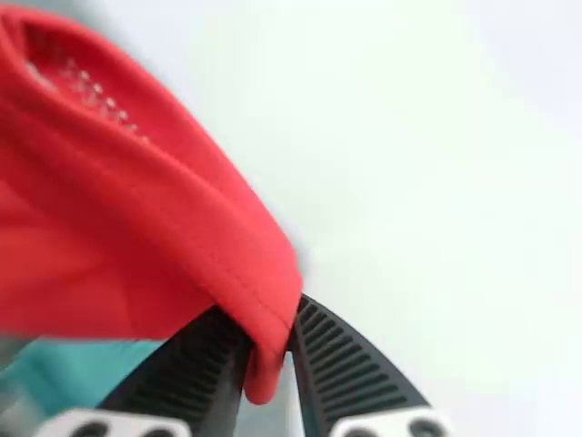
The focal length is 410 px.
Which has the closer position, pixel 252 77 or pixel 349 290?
pixel 252 77

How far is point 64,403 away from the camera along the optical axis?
29.7cm

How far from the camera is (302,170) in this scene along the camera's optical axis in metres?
0.657

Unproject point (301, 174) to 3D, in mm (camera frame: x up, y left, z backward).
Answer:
(72, -3, -663)

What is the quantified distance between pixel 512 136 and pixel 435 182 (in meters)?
0.123

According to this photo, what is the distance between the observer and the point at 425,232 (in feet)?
2.166

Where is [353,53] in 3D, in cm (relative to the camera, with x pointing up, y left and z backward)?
(22.1, -7.1, -54.9)

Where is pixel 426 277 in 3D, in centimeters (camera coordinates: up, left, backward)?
(-9.3, -20.3, -65.6)

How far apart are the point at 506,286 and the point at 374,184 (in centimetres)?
24.9

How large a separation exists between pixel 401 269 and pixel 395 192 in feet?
0.413

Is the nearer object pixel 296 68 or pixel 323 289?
pixel 296 68

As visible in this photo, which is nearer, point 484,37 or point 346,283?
point 484,37

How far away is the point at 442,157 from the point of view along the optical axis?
61.9cm

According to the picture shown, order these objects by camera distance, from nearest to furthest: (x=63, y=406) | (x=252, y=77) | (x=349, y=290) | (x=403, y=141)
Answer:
(x=63, y=406)
(x=252, y=77)
(x=403, y=141)
(x=349, y=290)

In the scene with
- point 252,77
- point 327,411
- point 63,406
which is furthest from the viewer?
point 252,77

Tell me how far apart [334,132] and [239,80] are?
155 mm

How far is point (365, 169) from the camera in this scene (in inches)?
25.41

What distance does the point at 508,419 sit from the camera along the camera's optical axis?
604 mm

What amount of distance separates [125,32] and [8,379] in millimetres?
394

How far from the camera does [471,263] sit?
0.631 meters

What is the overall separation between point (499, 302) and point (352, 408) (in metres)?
0.612

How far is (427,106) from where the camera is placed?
0.588 meters

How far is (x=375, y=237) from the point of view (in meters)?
0.696
